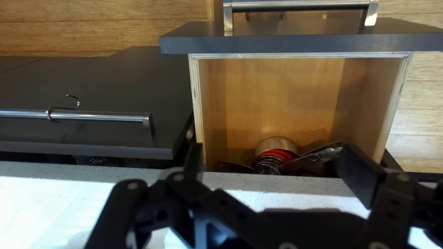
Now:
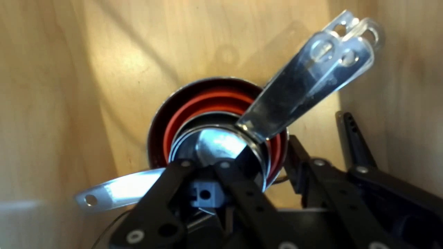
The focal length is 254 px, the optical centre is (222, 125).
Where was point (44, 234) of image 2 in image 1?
[204, 80]
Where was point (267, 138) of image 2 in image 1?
moved
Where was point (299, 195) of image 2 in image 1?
on the gripper
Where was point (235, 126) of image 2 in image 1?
moved
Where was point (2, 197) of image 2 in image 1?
[199, 61]
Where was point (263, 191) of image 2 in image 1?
on the gripper
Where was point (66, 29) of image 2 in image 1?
out of view
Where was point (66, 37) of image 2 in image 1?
out of view
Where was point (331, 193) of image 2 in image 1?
on the gripper
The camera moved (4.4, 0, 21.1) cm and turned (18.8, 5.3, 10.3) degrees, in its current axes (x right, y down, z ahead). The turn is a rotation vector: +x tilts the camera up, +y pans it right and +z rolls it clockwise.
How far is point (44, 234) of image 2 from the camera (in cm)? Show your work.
Same point in image 1: (204, 80)
Lens distortion: small
With the camera's turn undone = (204, 80) rotated by (-18.8, -5.3, -10.3) degrees = (180, 170)
Shift in x = 180 − 44 = 136 px
Pixels from centre = 180 − 222 = -42 px
Depth = (focal length × move right − pixels from centre × move ahead) / shift = (254 × 4.4 − (-42) × 21.1) / 136 = (1117.6 − (-886.2)) / 136 = 2003.8 / 136 = 14.7 cm
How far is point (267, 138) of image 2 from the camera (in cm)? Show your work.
Same point in image 1: it moved, so can't triangulate
Depth ≈ 12.9 cm
